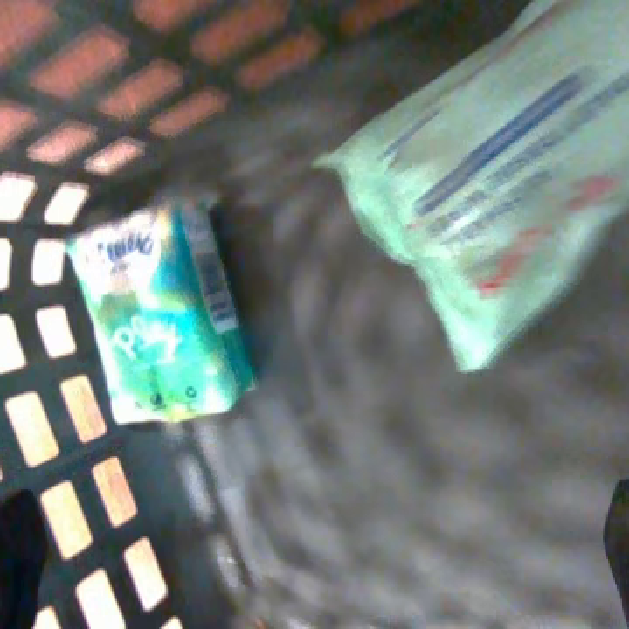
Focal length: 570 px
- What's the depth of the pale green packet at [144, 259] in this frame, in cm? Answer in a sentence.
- It's 19.4 cm away.
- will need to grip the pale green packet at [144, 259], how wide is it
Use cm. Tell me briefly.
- 5.0 cm, roughly.
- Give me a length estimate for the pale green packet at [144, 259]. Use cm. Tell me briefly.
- About 7.4 cm.
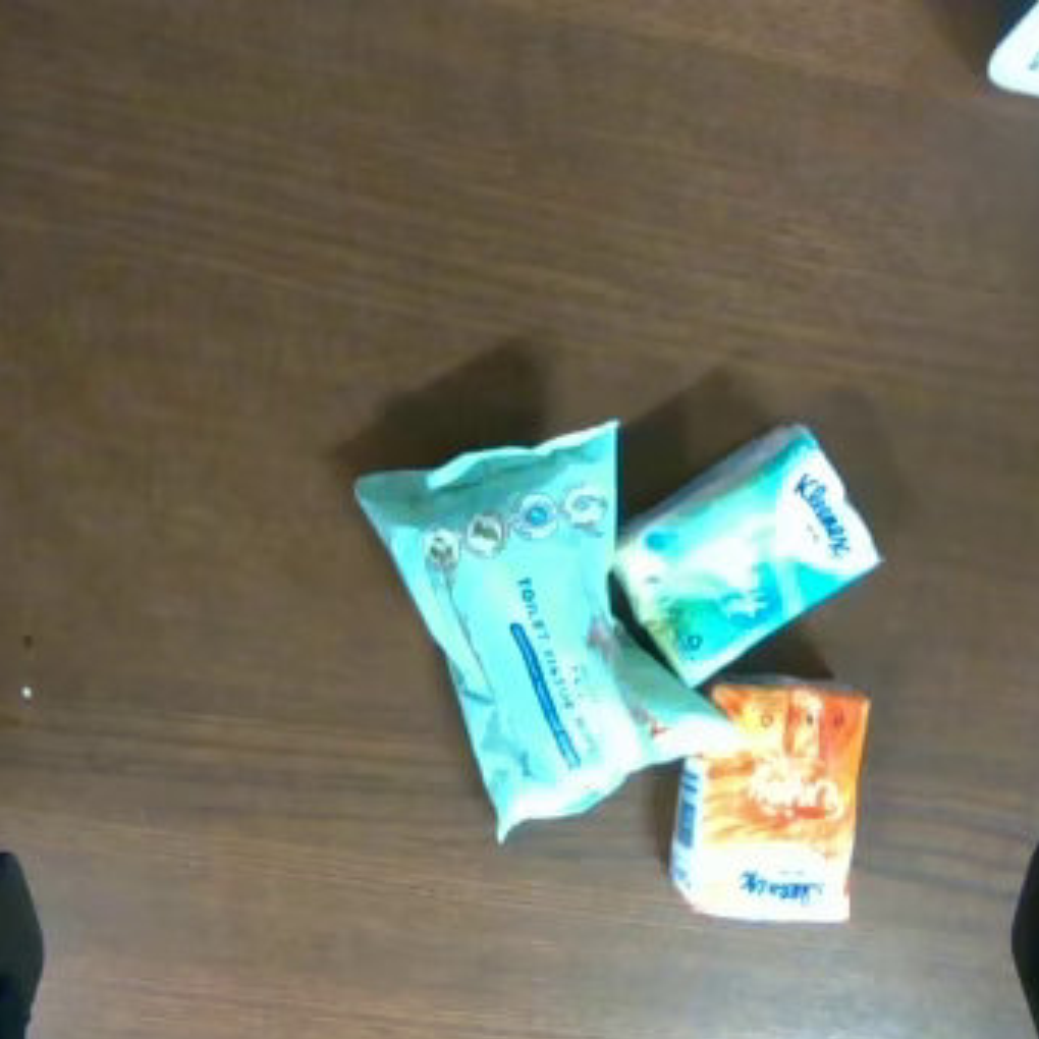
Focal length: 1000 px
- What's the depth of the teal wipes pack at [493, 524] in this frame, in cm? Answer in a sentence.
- It's 29.4 cm away.
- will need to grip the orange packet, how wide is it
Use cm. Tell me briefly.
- 5.7 cm, roughly.
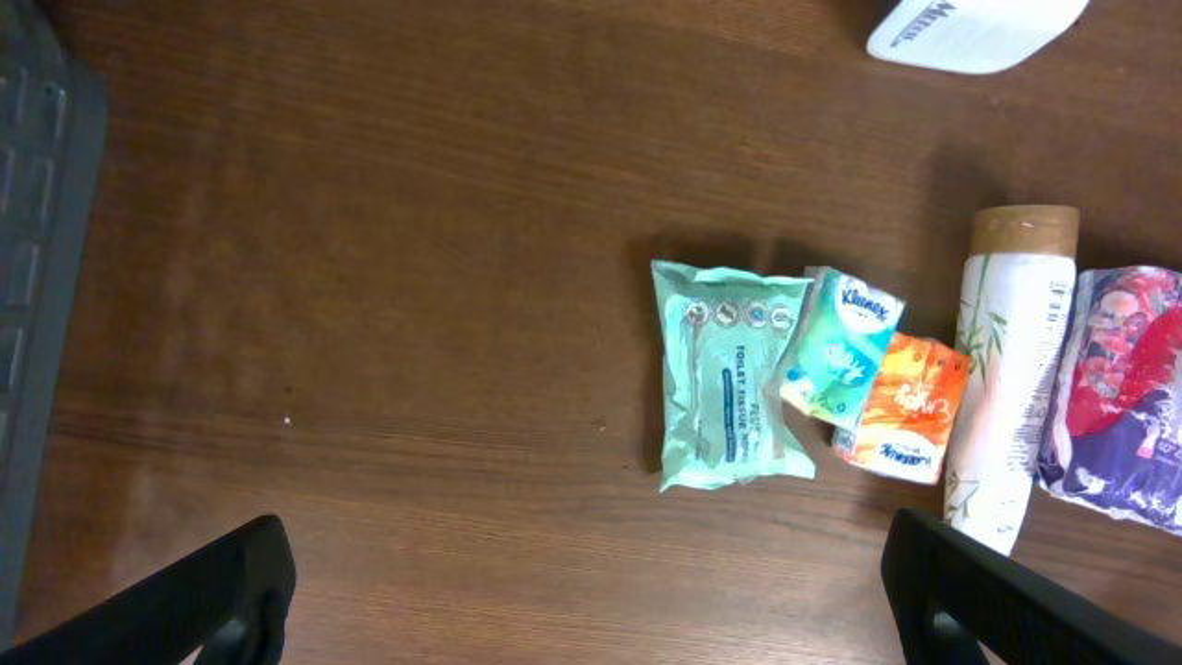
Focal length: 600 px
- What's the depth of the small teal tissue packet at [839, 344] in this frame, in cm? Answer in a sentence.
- It's 31.3 cm away.
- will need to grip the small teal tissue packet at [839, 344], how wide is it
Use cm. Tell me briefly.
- 4.9 cm, roughly.
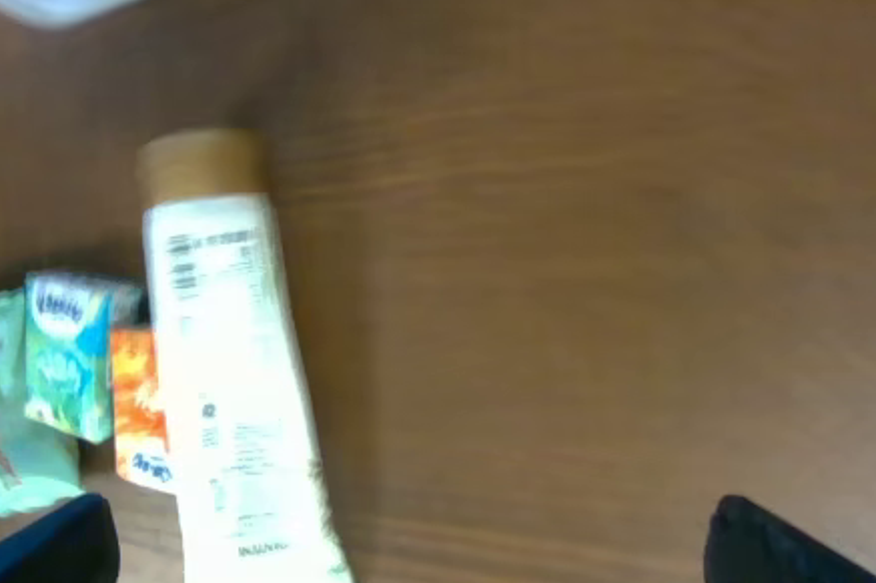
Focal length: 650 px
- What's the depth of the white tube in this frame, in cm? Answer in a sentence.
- It's 27.2 cm away.
